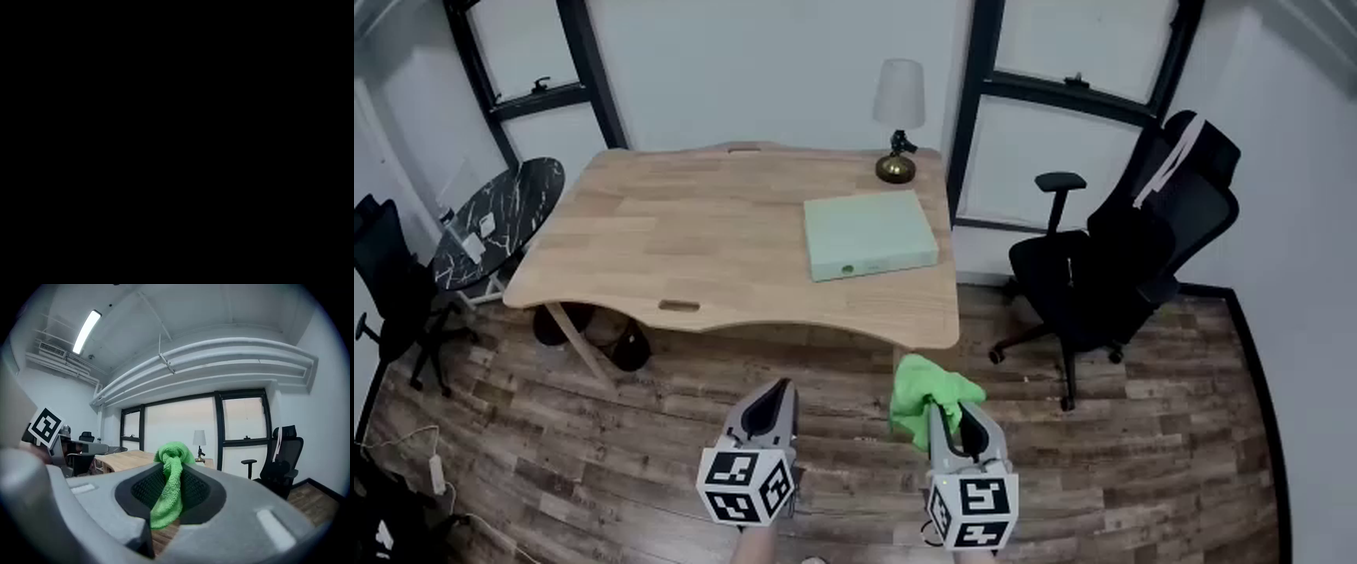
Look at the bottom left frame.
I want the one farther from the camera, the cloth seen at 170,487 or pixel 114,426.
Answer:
That would be pixel 114,426.
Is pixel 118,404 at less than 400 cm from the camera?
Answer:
Yes.
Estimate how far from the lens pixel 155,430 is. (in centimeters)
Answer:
I'd estimate 178.3 cm.
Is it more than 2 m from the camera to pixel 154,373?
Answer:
No.
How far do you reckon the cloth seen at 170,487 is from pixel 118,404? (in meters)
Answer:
Roughly 2.497 m in a straight line.
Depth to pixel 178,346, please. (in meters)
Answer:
1.343 m or so.
